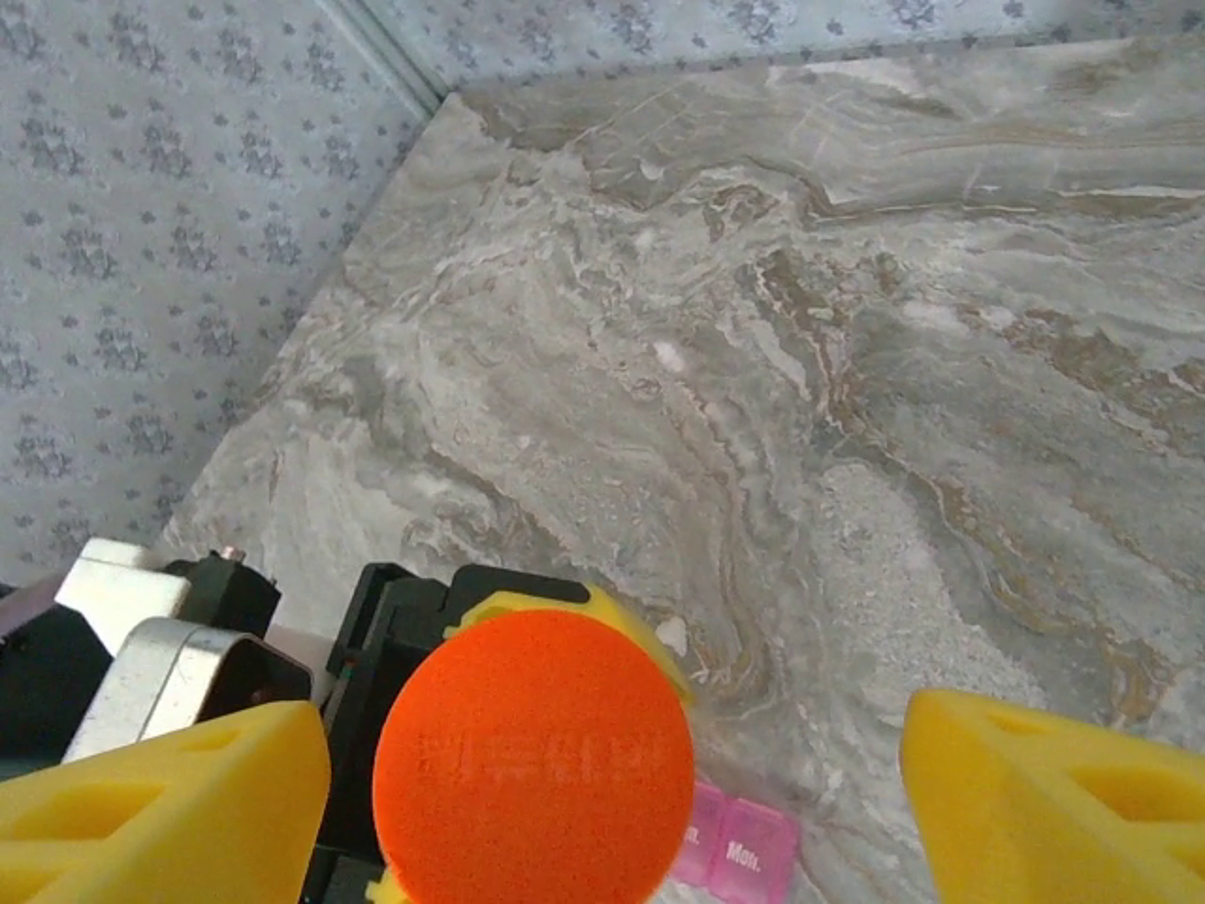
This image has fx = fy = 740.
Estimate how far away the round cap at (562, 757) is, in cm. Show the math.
Real size ≈ 4.6 cm
Endpoints: (377, 757), (691, 757)
Apparent size = 691 - 377 = 314 px
Distance from the camera = focal length × real size / apparent size = 740 × 4.6 / 314 = 10.8 cm
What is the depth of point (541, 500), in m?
0.473
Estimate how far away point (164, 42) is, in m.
0.643
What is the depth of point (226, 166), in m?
0.708
